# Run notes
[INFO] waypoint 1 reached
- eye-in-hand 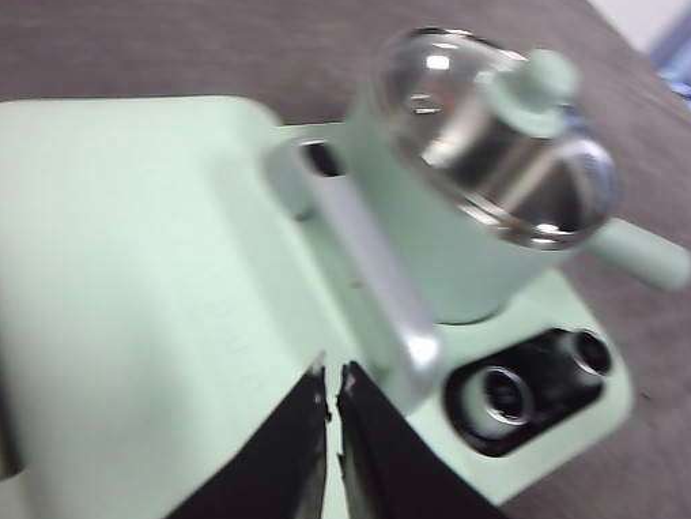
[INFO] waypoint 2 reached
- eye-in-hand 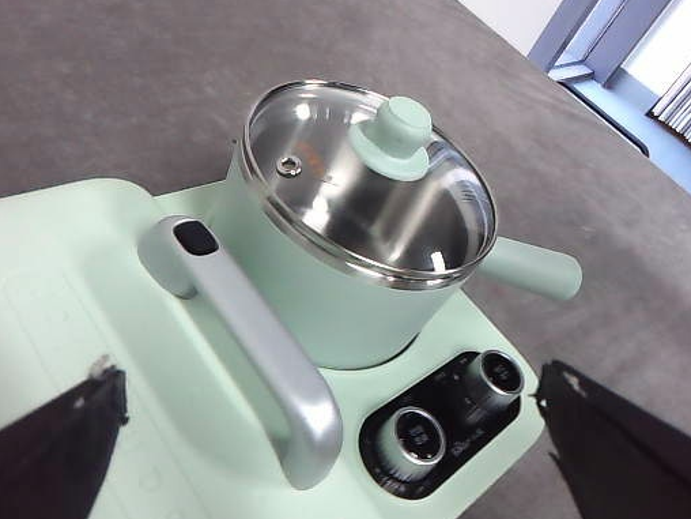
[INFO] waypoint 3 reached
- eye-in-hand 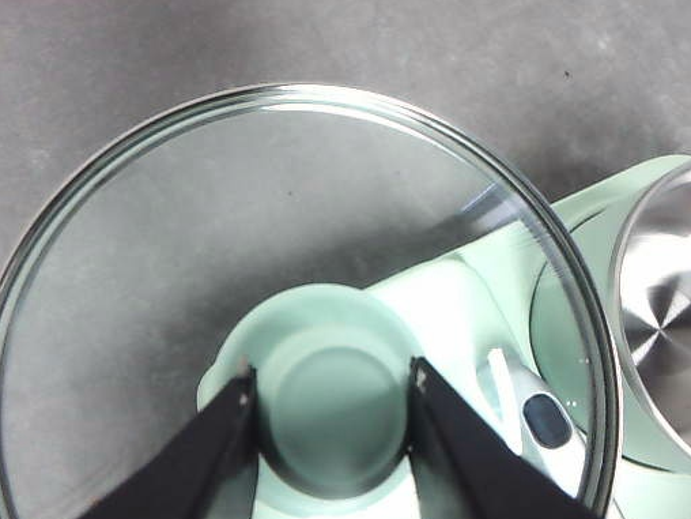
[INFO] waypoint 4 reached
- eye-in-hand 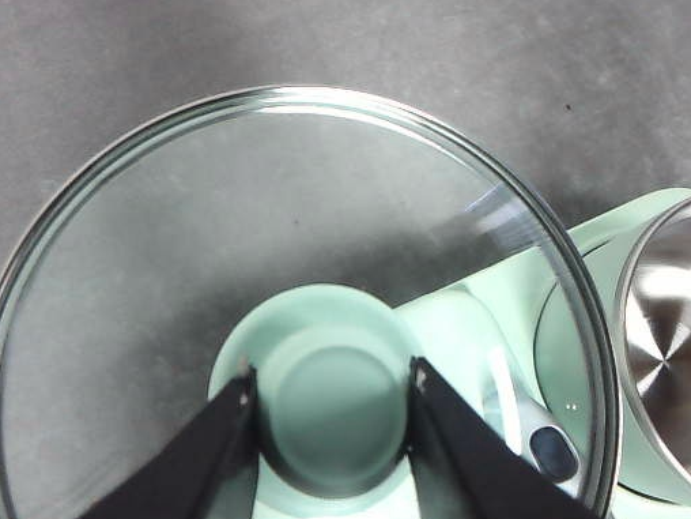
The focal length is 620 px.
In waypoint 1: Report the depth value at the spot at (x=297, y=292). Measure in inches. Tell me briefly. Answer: I'd say 11.4 in.
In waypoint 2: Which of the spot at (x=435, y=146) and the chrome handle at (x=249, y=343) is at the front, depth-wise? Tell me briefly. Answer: The chrome handle at (x=249, y=343) is closer to the camera.
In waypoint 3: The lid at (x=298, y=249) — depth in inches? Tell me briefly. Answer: Looks like 16.1 in.
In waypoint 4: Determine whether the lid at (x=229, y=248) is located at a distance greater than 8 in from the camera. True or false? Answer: True
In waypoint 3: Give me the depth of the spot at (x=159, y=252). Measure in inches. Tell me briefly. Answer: Looks like 15.7 in.
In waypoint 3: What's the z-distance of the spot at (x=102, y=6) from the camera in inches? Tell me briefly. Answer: I'd estimate 16.7 in.
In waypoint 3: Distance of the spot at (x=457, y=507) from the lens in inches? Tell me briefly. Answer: The depth is 3.5 in.
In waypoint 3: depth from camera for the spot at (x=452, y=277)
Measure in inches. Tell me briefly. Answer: 12.8 in or so.
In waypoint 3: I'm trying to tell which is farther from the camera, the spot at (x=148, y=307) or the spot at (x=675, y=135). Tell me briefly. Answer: The spot at (x=675, y=135), it's more distant.
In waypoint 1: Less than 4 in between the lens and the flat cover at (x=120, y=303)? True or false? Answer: False
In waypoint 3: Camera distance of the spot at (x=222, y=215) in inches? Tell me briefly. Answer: 16.1 in from the camera.
